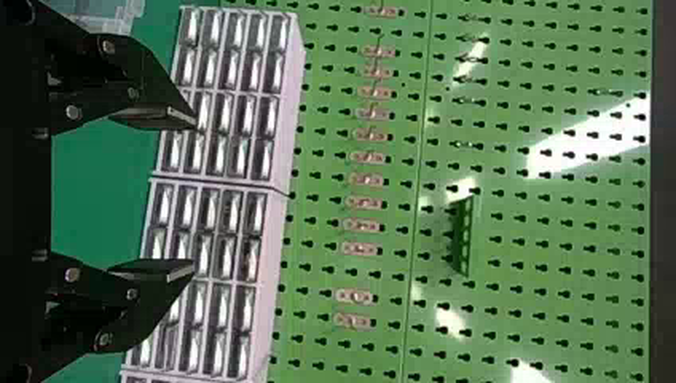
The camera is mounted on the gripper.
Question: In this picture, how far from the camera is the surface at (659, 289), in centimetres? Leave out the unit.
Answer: 79.2

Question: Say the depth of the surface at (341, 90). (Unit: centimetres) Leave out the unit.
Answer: 78.5

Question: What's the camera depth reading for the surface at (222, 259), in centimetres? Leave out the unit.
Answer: 58.6

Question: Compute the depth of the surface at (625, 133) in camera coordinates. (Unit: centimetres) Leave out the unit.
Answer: 75.0

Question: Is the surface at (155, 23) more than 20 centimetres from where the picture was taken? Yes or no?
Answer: Yes

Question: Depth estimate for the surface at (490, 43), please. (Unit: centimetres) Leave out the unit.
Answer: 78.3

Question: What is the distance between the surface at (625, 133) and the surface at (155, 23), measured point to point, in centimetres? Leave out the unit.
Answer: 97.3

